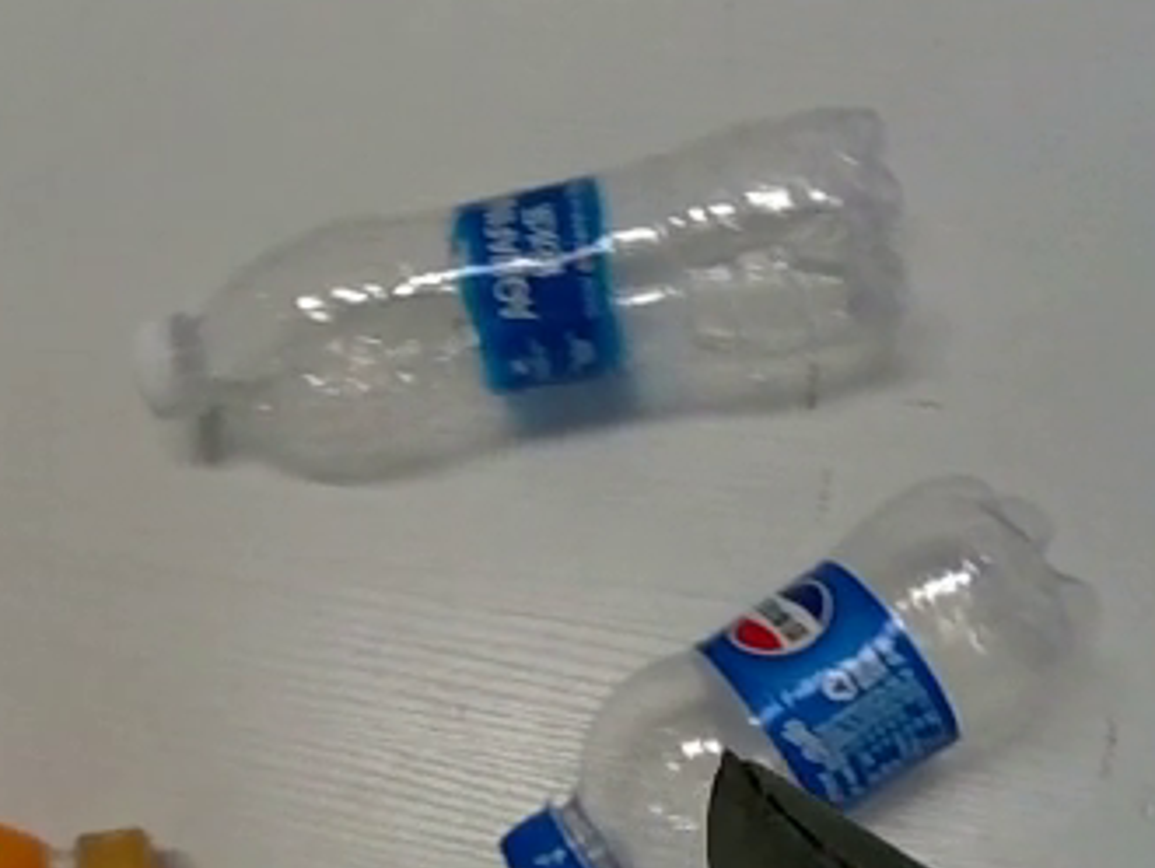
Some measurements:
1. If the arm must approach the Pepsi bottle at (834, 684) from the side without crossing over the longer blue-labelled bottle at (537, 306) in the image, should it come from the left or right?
right
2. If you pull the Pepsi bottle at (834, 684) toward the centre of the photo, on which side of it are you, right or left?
left
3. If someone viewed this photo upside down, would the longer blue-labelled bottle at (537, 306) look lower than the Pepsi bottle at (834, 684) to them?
yes
